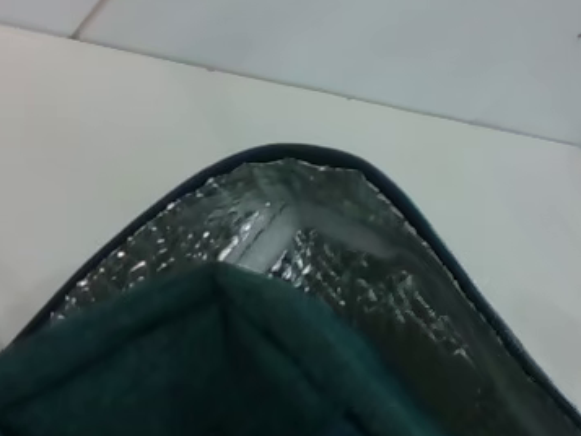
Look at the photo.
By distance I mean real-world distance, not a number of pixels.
Between pixel (x=362, y=5) and pixel (x=70, y=41), the distance is 16.9 centimeters.
Pixel (x=352, y=122) and pixel (x=362, y=20) are 8.9 centimeters apart.
When pixel (x=352, y=122) and pixel (x=275, y=13) are compared by distance to the camera, the closer is pixel (x=275, y=13).
Measured point to point, pixel (x=368, y=57) and pixel (x=332, y=10) are 7.0 centimeters apart.
